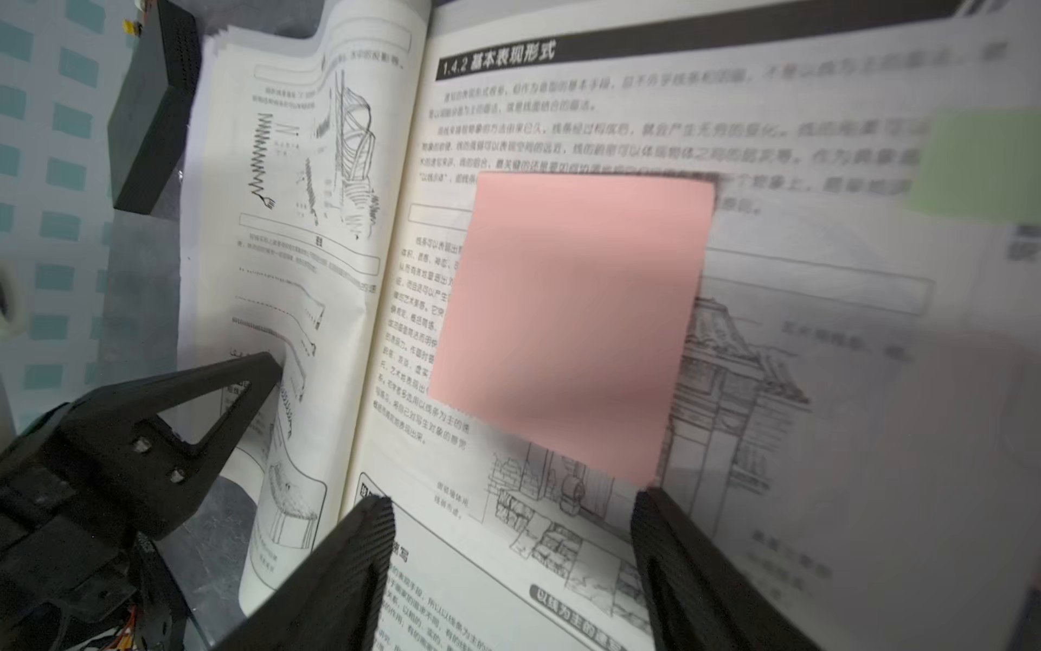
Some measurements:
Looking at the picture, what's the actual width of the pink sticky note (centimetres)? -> approx. 8.0 cm
